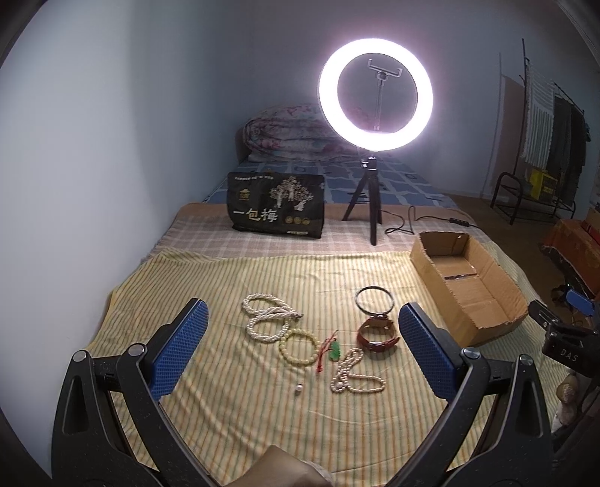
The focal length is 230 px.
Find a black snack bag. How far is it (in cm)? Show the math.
Pixel: (263, 202)
Edges: (227, 201), (324, 206)
Span in the image = √((324 - 227)² + (206 - 201)²) = 97 px
Actual span ≈ 23.6 cm
Distance = focal length · actual span / span in the image = 230 · 23.6 / 97 = 56.0 cm
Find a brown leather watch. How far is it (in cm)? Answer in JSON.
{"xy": [380, 321], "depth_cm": 32.2}
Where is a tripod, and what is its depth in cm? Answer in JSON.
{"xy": [369, 180], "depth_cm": 51.4}
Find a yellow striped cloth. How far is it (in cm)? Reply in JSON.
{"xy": [234, 403], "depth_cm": 22.6}
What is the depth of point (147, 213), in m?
0.480
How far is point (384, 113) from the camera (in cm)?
43.6
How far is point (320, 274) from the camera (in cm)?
43.8
